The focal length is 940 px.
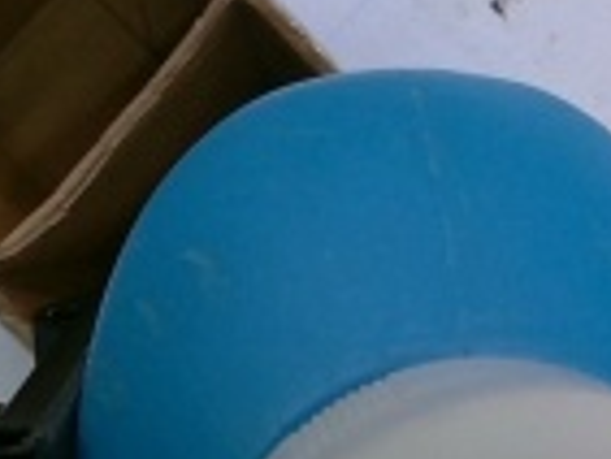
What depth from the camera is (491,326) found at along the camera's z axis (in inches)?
3.09

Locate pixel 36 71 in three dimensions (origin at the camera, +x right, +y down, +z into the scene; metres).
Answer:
(-0.109, -0.063, 0.390)

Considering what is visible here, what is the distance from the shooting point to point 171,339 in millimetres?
84

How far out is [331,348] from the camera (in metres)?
0.08

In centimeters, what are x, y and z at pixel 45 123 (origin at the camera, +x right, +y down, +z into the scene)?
(-10.6, -4.2, 38.8)

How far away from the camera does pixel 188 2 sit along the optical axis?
0.38 meters

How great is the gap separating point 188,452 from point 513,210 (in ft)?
0.12

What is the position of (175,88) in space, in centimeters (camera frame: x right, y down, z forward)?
(-3.1, -3.3, 23.0)

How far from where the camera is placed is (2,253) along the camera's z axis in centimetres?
22.2

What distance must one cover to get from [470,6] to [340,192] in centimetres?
31.8

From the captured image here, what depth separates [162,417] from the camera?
0.08 m

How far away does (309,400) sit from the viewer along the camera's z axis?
7.5 cm

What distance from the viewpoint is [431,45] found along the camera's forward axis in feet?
1.27

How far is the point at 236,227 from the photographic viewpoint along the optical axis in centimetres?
8.7
